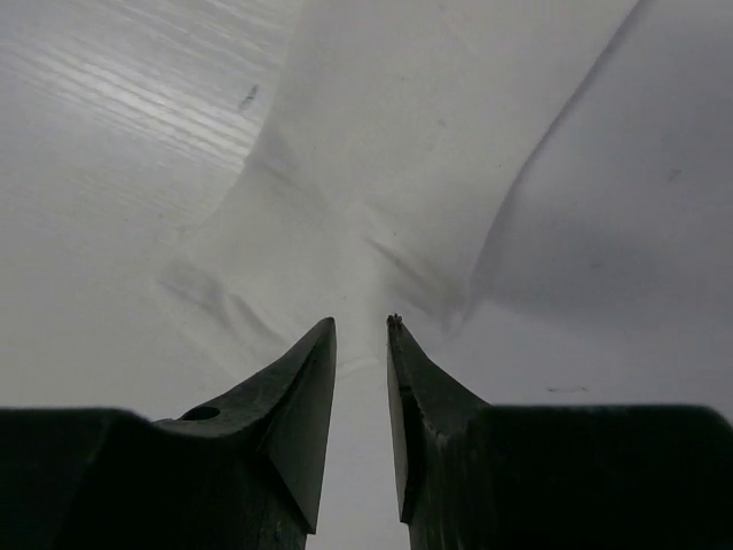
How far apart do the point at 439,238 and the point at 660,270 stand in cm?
8.6

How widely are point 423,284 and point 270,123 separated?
87 mm

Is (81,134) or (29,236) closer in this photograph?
(81,134)

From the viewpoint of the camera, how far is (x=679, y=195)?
0.159 meters

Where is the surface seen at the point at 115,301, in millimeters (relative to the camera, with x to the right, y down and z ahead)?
(-128, 14, 219)

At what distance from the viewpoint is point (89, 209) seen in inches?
7.67

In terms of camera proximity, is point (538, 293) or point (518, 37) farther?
point (538, 293)

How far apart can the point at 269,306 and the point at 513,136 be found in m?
0.123

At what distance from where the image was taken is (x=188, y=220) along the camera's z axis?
0.191m

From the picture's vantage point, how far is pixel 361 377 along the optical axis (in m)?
0.219

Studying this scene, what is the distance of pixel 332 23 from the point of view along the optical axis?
0.483 ft

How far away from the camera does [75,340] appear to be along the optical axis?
0.772ft

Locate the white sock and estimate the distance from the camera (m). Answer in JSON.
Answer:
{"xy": [378, 172], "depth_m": 0.169}

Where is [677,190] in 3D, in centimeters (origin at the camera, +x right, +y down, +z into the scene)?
(10.7, -2.9, 15.8)

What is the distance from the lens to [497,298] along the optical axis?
7.40 inches

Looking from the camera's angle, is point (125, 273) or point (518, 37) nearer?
point (518, 37)

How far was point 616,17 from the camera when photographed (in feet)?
0.446

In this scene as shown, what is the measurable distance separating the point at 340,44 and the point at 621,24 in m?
0.088
